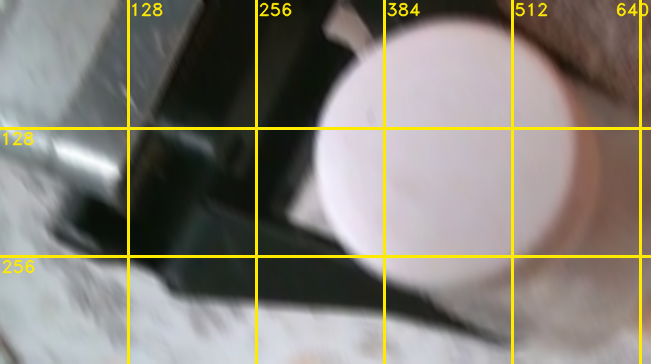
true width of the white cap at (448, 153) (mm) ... 40
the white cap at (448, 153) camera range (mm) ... 113
